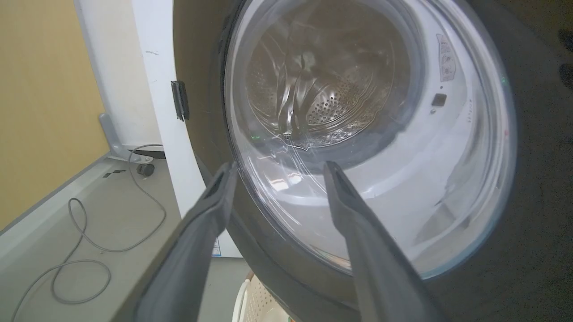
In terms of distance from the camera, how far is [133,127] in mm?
973

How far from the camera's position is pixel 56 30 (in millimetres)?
666

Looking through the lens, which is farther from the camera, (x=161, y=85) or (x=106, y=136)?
(x=106, y=136)

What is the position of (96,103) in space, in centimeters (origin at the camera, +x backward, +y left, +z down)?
(-85.7, 74.8, -20.9)

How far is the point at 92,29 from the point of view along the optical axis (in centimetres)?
76.5

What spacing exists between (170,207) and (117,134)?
472 millimetres

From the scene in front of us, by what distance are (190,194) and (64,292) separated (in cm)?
43.6

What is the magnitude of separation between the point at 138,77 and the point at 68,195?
1.706 ft

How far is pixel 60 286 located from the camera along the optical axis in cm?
53.0

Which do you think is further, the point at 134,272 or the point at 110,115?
the point at 110,115

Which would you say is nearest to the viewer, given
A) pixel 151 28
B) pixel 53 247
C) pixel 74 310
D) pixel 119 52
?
pixel 151 28

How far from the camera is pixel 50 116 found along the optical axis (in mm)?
689

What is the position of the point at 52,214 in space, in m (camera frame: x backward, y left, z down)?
(-0.726, 0.805, 0.207)

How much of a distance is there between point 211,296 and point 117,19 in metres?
0.962

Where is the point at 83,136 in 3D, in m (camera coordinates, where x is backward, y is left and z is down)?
(-0.818, 0.769, -0.072)

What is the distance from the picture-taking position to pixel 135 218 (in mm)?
741

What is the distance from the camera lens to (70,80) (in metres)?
0.740

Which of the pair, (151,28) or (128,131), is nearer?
(151,28)

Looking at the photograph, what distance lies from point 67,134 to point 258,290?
2.811 feet

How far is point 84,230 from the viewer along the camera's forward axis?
687mm

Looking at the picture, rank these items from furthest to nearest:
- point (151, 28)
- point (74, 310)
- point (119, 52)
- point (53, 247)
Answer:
point (119, 52)
point (53, 247)
point (74, 310)
point (151, 28)

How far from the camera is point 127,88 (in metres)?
0.883

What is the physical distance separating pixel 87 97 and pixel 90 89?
0.113ft
